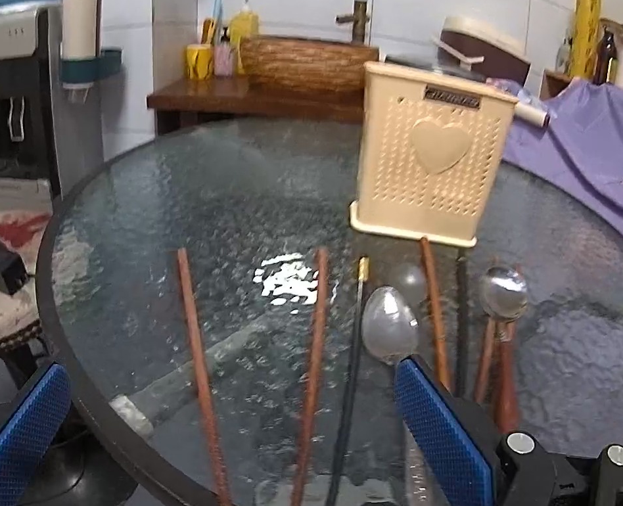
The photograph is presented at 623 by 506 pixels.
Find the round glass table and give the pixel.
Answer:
(208,223)

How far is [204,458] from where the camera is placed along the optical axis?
0.178 m

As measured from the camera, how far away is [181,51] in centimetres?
108.7

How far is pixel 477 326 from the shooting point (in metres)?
0.293

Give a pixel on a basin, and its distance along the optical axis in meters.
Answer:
[300, 72], 0.904 meters

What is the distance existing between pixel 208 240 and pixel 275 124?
0.425 m

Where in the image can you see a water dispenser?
(4, 98)

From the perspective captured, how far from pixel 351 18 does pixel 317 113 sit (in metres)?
0.441

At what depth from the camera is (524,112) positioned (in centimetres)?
85.1

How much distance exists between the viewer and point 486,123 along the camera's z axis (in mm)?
328

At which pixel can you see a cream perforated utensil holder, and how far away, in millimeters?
[428,154], 348 millimeters

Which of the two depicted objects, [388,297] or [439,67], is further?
[439,67]

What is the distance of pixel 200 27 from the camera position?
3.890 feet

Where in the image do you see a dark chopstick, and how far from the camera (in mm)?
(349,394), 227 mm

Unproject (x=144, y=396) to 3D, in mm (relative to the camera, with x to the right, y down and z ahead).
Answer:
(-91, 82, 204)

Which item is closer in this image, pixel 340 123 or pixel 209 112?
pixel 340 123

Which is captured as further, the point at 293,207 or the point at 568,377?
the point at 293,207

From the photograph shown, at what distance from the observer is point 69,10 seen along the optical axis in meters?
0.627

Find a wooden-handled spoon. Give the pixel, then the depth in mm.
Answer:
(503, 292), 291 mm

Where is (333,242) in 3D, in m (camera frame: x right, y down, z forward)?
(0.020, -0.009, 0.373)

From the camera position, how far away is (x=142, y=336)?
0.243 m

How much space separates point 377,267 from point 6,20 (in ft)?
2.868

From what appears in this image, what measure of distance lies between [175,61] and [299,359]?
1.093 metres
